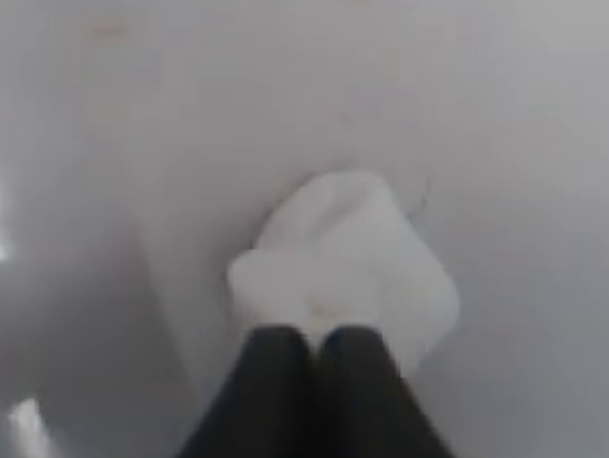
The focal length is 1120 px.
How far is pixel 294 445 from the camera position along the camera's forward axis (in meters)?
0.095

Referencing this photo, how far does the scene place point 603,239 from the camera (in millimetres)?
222

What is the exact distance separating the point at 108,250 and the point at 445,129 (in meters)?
0.068

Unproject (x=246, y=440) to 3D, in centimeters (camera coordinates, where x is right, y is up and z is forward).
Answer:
(-0.5, -1.7, 9.4)

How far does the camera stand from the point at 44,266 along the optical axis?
142mm

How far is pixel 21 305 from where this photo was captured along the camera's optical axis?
141 millimetres

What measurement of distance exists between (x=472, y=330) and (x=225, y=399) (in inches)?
4.06

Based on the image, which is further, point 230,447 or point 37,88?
point 37,88

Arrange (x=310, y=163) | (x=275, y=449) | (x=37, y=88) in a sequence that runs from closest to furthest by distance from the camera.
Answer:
(x=275, y=449)
(x=37, y=88)
(x=310, y=163)

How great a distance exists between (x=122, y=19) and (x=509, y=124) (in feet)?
0.269

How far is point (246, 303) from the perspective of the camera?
16.0cm

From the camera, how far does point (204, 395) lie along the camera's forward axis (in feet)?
0.524

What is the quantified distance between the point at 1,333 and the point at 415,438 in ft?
0.209

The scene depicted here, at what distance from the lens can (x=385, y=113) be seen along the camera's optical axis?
7.13 inches

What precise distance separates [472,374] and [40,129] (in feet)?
0.301

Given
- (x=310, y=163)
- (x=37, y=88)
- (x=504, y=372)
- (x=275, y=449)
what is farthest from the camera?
(x=504, y=372)

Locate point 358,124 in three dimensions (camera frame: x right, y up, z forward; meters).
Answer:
(0.009, 0.016, 0.177)

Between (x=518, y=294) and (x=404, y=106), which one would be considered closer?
(x=404, y=106)

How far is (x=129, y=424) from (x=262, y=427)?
2.36 inches

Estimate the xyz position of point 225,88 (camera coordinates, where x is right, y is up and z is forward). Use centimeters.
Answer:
(-1.1, 2.0, 16.0)

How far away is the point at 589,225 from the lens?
0.219m

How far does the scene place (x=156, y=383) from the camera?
0.154 meters

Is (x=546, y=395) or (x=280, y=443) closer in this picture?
(x=280, y=443)
